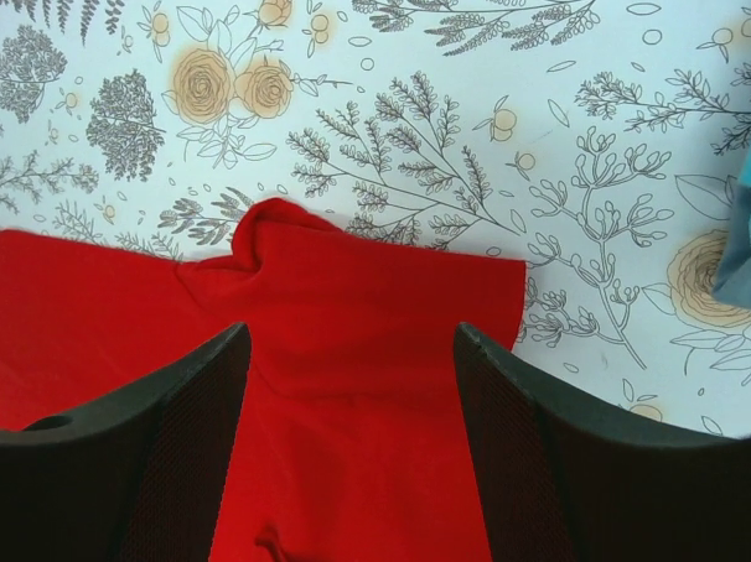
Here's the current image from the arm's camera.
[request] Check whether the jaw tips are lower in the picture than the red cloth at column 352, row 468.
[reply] No
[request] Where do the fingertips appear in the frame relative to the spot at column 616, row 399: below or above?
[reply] Above
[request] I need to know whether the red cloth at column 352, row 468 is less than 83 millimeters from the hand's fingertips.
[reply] No
